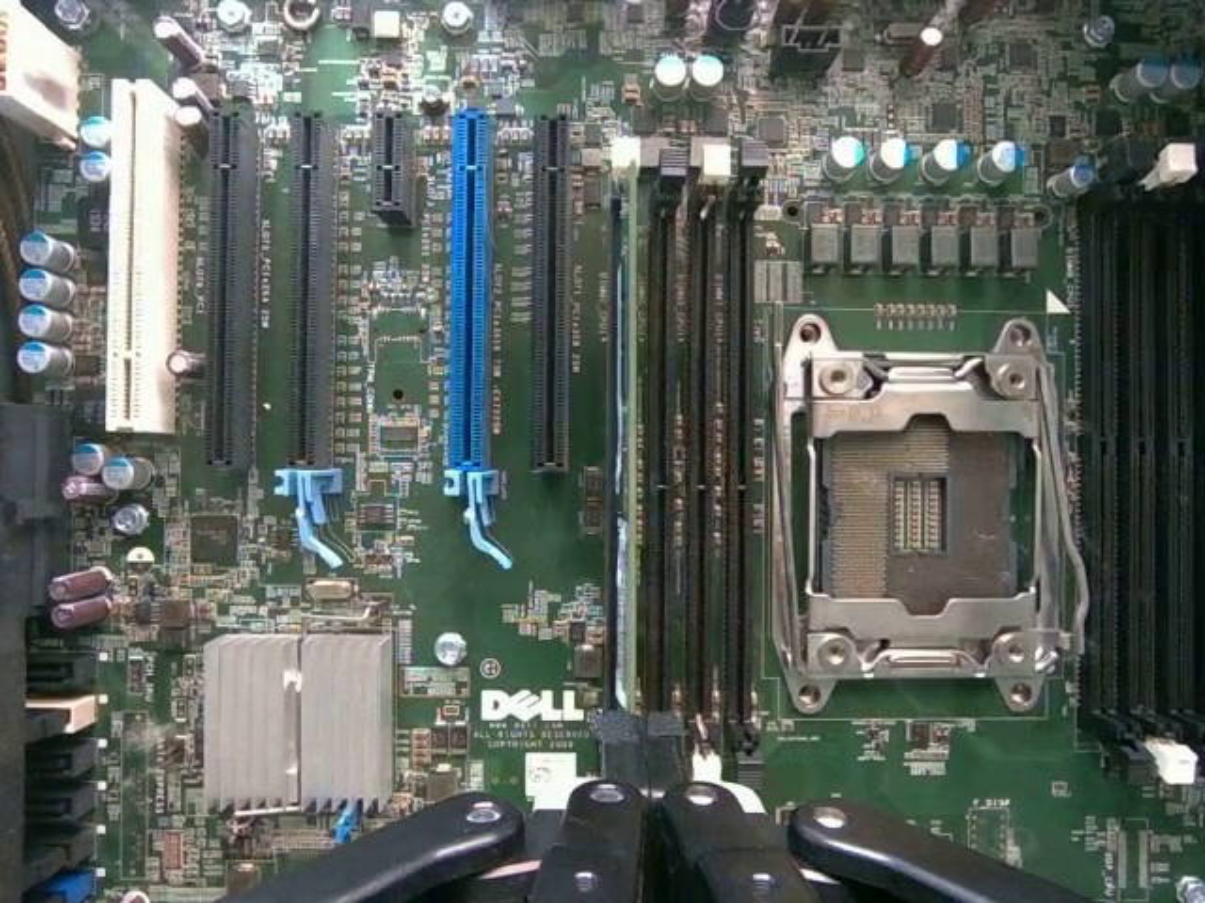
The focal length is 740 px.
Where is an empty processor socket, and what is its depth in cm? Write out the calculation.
Location: (917, 510)
Opposite edges: (913, 677), (921, 353)
Apparent span = sqrt((921 - 913)^2 + (677 - 353)^2) = 324 px
True span: about 8.4 cm
Distance = focal length * true span / apparent span = 740 * 8.4 / 324 = 19.2 cm
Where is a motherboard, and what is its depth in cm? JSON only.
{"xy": [424, 623], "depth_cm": 19.4}
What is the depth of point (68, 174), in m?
0.193
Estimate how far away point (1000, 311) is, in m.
0.197
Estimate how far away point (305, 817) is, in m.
0.192
